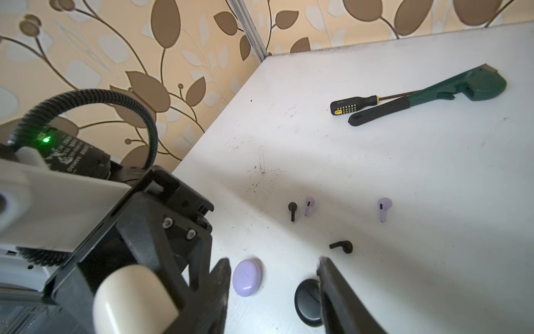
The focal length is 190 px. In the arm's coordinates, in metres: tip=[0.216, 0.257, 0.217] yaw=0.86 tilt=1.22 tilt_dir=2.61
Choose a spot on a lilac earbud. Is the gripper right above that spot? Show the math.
Lilac earbud: at (384, 202)
Going straight down, the gripper lands at: (343, 306)
Offset right in the image ≈ 0.089 m
Offset up in the image ≈ 0.115 m
Image right, in the arm's axes = (cos(yaw), sin(yaw)) = (cos(0.86), sin(0.86)) = (0.652, 0.758)
Image up, in the arm's axes = (-sin(yaw), cos(yaw)) = (-0.758, 0.652)
Move = offset right × image right + offset up × image up = 0.089 × (0.652, 0.758) + 0.115 × (-0.758, 0.652) = (-0.029, 0.142) m
New position = tip + move = (0.216, 0.257) + (-0.029, 0.142) = (0.187, 0.399) m
Distance to move = √((-0.029)² + 0.142²) = 0.145 m
Lined up (within 0.02 m)? 0.145 ≥ 0.02, so no
